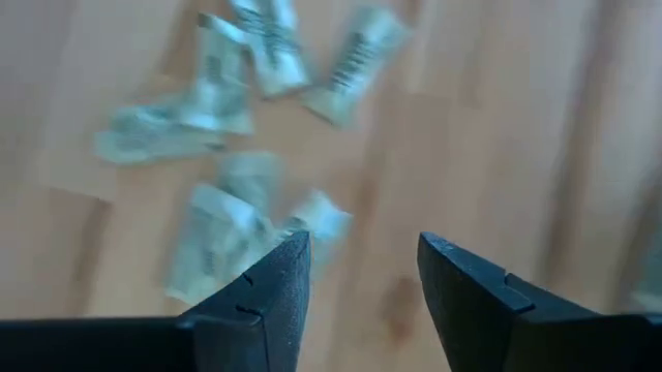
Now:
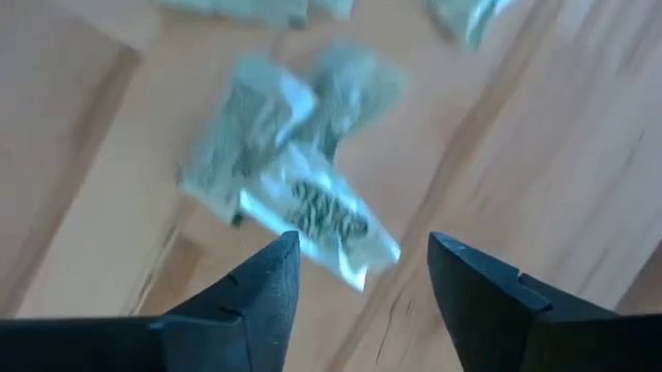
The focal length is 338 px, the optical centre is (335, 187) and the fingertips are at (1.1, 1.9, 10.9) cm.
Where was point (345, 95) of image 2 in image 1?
[268, 194]
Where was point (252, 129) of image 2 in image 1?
[207, 239]
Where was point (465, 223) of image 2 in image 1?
[384, 251]
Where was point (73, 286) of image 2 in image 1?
out of view
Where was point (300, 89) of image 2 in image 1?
[238, 202]
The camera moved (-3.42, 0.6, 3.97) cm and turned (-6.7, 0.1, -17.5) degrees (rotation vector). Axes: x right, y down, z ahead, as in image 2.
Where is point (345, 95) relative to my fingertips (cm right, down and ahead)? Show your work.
Match in image 1: (268, 194)
Lens distortion: small
Corrected for the turn = (268, 194) rotated by (6.7, -0.1, 17.5) degrees = (274, 134)
Disparity in x = 274 − 345 = -71 px
Pixels from centre = 274 − 335 = -61 px
Depth = (focal length × move right − pixels from centre × move ahead) / disparity = (338 × (-3.42) − (-61) × 3.97) / (-71) = (-1155.96 − (-242.17)) / (-71) = -913.79 / (-71) = 12.9 cm
Right of the camera = (x − centre x) × depth / focal length = (345 − 335) × 12.9 / 338 = 0.4 cm
Down from the camera = (y − centre y) × depth / focal length = (95 − 187) × 12.9 / 338 = -3.5 cm
Offset = (right, down, depth) − fingertips = (0.4, -3.5, 12.9) − (1.1, 1.9, 10.9) = (-0.7, -5.4, 2.0) cm
Between the fingers? no
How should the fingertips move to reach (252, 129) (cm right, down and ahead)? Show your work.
Match in image 1: (207, 239)
Lens distortion: small
Corrected for the turn = (207, 239) rotated by (6.7, -0.1, 17.5) degrees = (203, 159)
Disparity in x = 203 − 252 = -49 px
Pixels from centre = 203 − 335 = -132 px
Depth = (focal length × move right − pixels from centre × move ahead) / disparity = (338 × (-3.42) − (-132) × 3.97) / (-49) = (-1155.96 − (-524.04)) / (-49) = -631.92 / (-49) = 12.9 cm
Right of the camera = (x − centre x) × depth / focal length = (252 − 335) × 12.9 / 338 = -3.2 cm
Down from the camera = (y − centre y) × depth / focal length = (129 − 187) × 12.9 / 338 = -2.2 cm
Offset = (right, down, depth) − fingertips = (-3.2, -2.2, 12.9) − (1.1, 1.9, 10.9) = (-4.3, -4.1, 2.0) cm
Between the fingers? no
